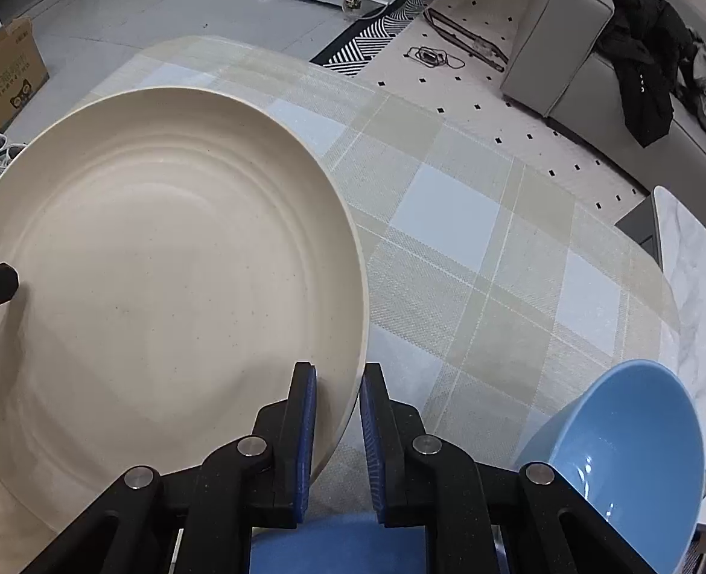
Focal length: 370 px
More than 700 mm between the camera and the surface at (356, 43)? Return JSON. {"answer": true}
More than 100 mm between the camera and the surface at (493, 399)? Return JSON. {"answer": true}
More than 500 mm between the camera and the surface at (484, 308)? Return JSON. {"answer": false}
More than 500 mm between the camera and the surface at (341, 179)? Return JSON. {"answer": false}
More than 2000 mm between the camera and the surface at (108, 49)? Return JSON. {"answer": false}
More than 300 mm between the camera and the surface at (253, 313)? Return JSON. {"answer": false}
